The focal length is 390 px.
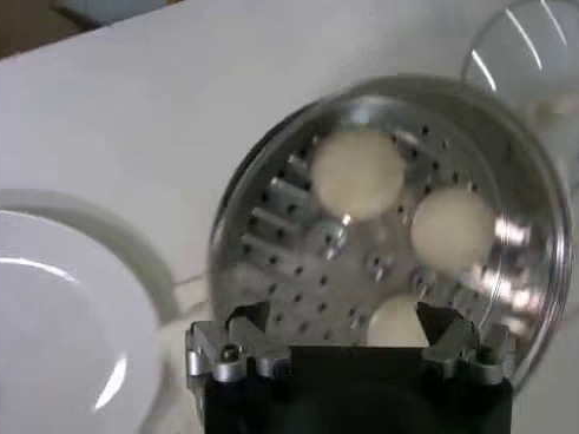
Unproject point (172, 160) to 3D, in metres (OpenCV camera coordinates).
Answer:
(-0.128, -0.062, 0.441)

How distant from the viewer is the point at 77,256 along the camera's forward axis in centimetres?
42.0

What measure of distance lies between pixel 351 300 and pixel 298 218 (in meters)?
0.091

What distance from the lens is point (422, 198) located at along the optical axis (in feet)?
1.132

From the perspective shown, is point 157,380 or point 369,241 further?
point 157,380

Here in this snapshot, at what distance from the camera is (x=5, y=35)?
0.984m

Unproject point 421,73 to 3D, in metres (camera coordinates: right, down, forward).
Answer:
(0.169, -0.183, 0.478)

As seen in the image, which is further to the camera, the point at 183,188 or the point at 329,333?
the point at 183,188

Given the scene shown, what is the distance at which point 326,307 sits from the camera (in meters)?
0.343

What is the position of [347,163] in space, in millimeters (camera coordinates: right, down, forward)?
(44, -40, 288)

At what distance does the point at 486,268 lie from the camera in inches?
14.56

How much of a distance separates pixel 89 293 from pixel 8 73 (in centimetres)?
23.2

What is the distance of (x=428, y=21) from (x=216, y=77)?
0.274 metres

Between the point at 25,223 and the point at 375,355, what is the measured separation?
386 mm

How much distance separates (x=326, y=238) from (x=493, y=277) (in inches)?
7.25

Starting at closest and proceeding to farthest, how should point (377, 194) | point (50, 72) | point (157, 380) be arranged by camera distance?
point (377, 194) → point (50, 72) → point (157, 380)

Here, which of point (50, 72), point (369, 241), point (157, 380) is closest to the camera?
point (369, 241)

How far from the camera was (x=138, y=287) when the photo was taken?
42.9 centimetres

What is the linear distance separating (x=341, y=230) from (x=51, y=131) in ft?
1.033

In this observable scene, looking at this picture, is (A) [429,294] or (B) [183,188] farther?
(B) [183,188]

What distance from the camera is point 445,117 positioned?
328 mm

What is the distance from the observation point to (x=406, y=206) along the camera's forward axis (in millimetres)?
343

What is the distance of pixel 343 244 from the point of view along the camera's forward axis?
336 millimetres
